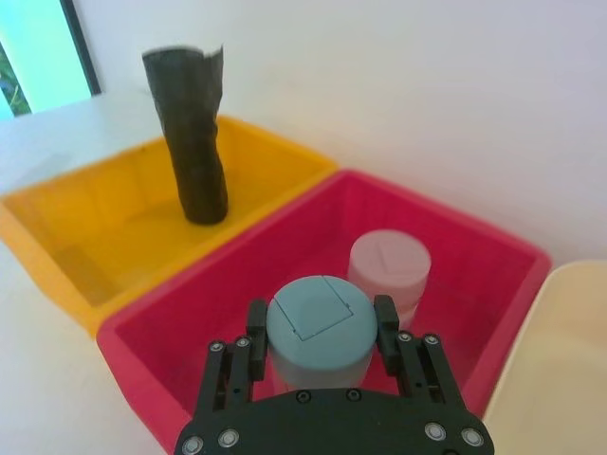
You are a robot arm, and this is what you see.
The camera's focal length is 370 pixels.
Prompt: Give me the range from the camera to the point at x=114, y=281. Use inches. Round it. Don't use digits.
Response: thirteen inches

Prompt: Calculate the distance from the point at x=450, y=156 to the point at x=17, y=54. Use inches. Round it. Don't use digits.
Response: sixty inches

Prompt: what's the real distance the point at x=251, y=429 to the point at x=226, y=362
Use inches. Round it. Don't use digits.
Response: two inches

Prompt: How far is the point at x=226, y=362 from where the picture was taken? Use inches. Round it. Don't use digits.
Response: six inches

